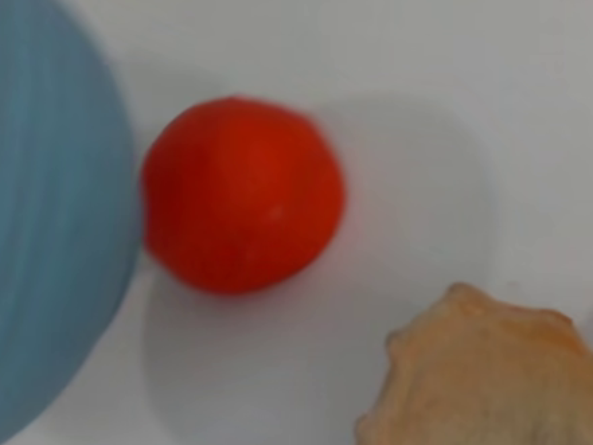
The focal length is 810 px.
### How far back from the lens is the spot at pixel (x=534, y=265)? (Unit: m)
0.270 m

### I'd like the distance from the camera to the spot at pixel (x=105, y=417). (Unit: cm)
33.1 cm

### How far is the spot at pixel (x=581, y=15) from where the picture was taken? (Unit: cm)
31.4 cm

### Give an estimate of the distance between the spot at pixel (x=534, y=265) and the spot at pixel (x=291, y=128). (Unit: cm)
9.9 cm

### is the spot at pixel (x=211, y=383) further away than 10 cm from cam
yes

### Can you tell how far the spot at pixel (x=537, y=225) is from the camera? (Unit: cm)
27.7 cm

